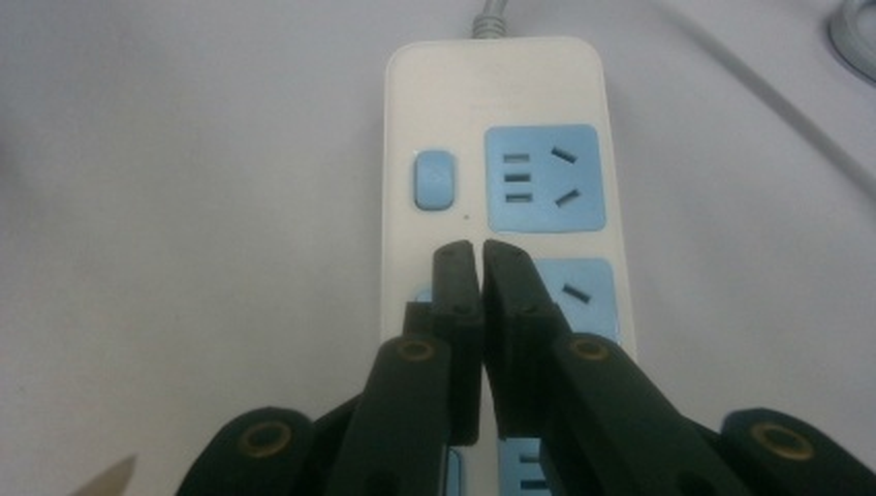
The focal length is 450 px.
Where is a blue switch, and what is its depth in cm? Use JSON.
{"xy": [436, 162], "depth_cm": 13.5}
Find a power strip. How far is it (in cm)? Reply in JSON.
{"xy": [501, 174], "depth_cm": 13.5}
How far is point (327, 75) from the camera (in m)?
0.178
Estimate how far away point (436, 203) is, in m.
0.133
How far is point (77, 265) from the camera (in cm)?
16.4
